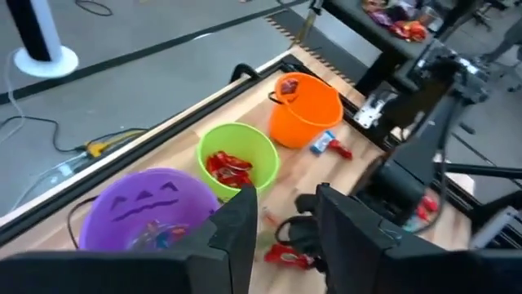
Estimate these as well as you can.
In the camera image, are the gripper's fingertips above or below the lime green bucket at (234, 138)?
In the camera image, the gripper's fingertips are below the lime green bucket at (234, 138).
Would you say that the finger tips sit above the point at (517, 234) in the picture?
Yes.
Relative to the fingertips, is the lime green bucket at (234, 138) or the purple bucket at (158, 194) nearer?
It's the purple bucket that's closer.
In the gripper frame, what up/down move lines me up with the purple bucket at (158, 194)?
You'd move 16.0 cm down.
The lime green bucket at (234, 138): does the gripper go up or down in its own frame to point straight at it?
You'd move down.
